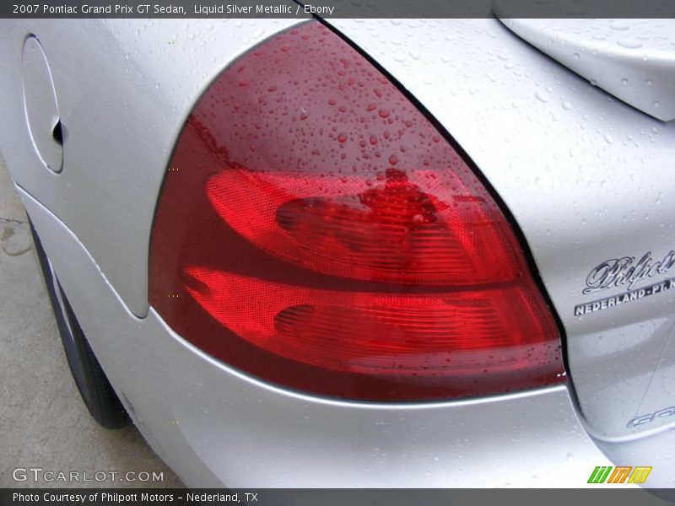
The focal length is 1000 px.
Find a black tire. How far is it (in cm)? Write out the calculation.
Pixel: (81, 353)
Opposite edges: (29, 220), (113, 427)
Span in the image = √((113 − 29)² + (427 − 220)²) = 223 px
True span ≈ 36.3 cm
Depth = focal length × true span / span in the image = 1000 × 36.3 / 223 = 162.8 cm
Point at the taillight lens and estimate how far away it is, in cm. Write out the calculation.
Pixel: (339, 238)
Opposite edges: (191, 120), (531, 386)
Span in the image = √((531 − 191)² + (386 − 120)²) = 432 px
True span ≈ 43.8 cm
Depth = focal length × true span / span in the image = 1000 × 43.8 / 432 = 101.4 cm
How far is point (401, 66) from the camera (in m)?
1.01
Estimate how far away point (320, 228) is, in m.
0.99
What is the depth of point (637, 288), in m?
1.03
